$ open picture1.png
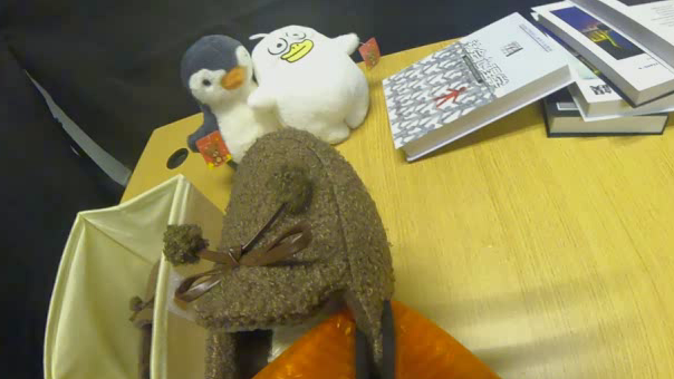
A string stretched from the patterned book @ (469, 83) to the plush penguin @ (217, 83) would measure 0.328 m.
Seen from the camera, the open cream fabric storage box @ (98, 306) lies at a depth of 0.363 m.
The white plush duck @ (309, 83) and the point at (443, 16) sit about 0.426 m from each other.
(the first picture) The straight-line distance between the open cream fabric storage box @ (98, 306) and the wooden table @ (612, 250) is 0.584 m.
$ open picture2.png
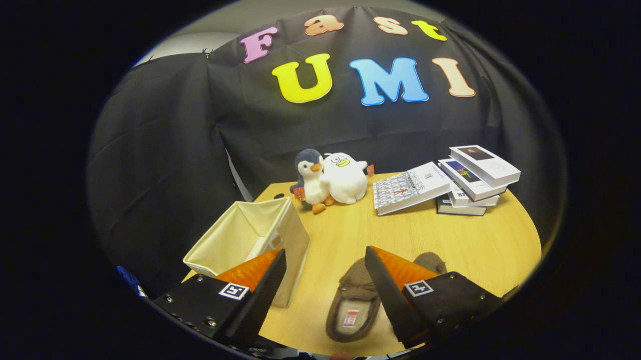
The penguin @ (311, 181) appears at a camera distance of 0.551 m.
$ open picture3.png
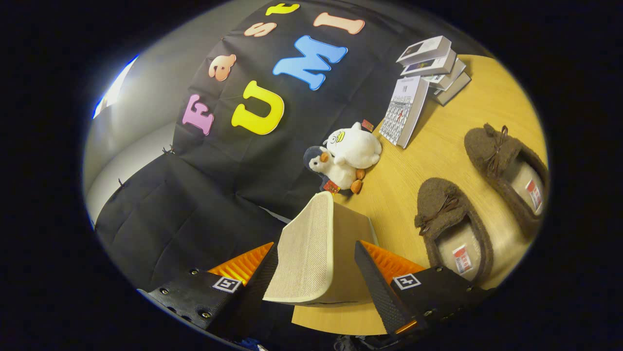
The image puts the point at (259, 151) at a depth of 0.912 m.
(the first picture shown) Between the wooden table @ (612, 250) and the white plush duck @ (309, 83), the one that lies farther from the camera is the white plush duck.
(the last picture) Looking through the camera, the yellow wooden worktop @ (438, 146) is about 0.286 m away.
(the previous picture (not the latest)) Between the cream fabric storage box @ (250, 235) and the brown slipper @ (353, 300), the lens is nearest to the brown slipper.
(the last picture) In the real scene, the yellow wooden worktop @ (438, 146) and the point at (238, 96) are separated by 0.999 m, point to point.
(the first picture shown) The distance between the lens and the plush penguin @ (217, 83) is 0.448 m.
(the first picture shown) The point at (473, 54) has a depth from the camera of 0.449 m.
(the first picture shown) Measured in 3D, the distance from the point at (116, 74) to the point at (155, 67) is 0.122 m.
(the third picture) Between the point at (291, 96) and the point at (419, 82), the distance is 0.640 m.
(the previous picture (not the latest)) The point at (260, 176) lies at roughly 1.015 m from the camera.
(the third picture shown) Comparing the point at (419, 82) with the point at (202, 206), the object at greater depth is the point at (202, 206).
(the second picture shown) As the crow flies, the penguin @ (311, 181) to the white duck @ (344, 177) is 0.111 m.
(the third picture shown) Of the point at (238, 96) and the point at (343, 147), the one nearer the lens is the point at (343, 147).
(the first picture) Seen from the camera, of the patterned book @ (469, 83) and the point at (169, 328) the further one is the patterned book @ (469, 83).
